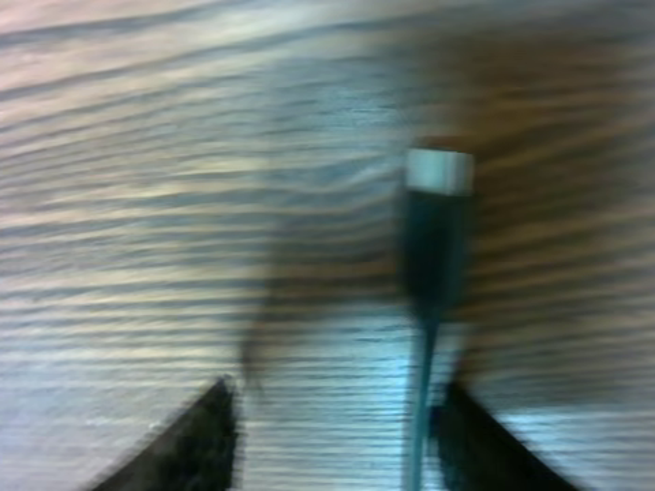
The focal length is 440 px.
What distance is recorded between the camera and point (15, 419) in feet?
0.447

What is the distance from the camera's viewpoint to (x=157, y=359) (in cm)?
11.4

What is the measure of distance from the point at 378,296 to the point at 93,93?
0.230ft

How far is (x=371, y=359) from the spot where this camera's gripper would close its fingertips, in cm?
1.1

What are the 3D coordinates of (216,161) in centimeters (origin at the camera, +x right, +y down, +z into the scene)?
(-2.2, -1.7, 8.9)

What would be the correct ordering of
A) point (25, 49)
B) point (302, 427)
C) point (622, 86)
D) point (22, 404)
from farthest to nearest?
point (22, 404) → point (302, 427) → point (25, 49) → point (622, 86)

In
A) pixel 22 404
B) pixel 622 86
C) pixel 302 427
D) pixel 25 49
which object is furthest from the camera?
pixel 22 404

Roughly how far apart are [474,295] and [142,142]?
0.073 metres

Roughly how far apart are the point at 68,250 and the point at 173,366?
0.122 feet

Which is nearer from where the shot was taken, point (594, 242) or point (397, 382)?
point (594, 242)

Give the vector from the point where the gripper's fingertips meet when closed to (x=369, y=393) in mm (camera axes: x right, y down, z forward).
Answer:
(6, 0, 8)

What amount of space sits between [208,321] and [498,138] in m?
0.074

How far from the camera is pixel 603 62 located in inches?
2.64

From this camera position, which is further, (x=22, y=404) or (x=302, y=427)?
(x=22, y=404)

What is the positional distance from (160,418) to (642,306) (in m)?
0.118

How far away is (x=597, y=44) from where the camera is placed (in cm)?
6.6

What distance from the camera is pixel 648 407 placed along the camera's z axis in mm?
89

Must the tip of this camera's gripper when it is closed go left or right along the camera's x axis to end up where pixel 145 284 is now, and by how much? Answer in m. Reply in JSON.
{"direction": "left", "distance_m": 0.047}

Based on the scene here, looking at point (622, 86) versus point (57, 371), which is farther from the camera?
point (57, 371)

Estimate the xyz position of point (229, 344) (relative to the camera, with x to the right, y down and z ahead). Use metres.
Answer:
(-0.023, 0.024, 0.106)

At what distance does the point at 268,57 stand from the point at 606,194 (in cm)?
6.4

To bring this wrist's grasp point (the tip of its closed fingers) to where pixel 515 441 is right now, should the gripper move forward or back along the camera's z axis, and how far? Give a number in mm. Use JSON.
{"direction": "back", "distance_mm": 29}

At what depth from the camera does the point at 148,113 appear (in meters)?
0.088

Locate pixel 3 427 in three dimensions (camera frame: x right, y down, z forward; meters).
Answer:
(-0.099, 0.056, 0.139)

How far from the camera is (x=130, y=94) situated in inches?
3.43

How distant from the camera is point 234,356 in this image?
108mm

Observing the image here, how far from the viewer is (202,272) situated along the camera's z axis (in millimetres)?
100
